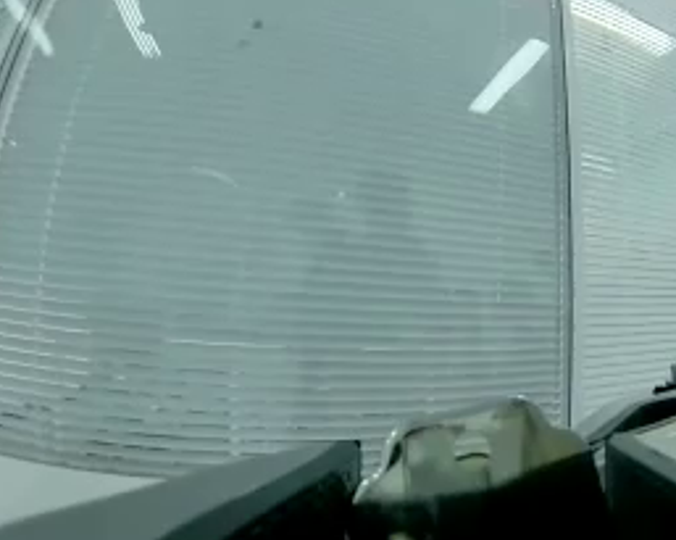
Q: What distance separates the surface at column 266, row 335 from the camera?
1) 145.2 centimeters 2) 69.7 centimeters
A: 2
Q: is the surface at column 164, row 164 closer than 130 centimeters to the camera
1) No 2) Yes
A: 2
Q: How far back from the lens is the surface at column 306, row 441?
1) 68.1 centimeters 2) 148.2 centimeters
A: 1
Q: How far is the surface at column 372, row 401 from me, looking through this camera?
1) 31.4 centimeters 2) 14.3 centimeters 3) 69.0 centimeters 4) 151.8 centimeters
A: 3
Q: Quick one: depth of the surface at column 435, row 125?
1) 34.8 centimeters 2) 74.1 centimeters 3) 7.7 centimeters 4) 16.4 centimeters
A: 2
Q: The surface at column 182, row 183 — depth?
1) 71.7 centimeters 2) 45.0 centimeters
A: 1
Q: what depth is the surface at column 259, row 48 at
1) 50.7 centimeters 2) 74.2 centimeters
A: 2
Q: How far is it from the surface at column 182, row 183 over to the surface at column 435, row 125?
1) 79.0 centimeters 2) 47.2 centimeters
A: 2
